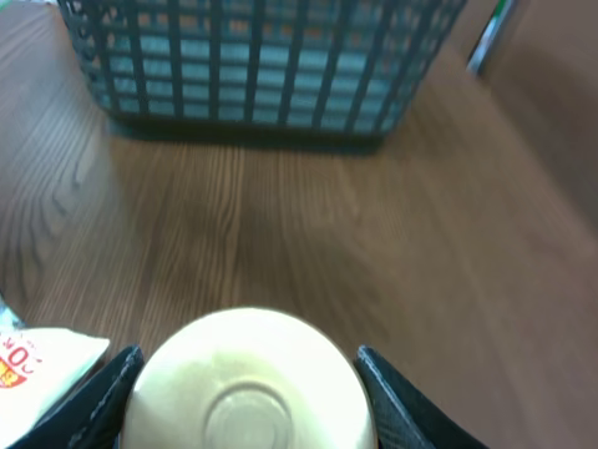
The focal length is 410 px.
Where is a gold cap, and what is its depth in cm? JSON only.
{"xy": [247, 384], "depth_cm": 7.7}
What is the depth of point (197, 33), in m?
0.360
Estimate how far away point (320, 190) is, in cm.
43.9
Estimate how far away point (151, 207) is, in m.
0.397
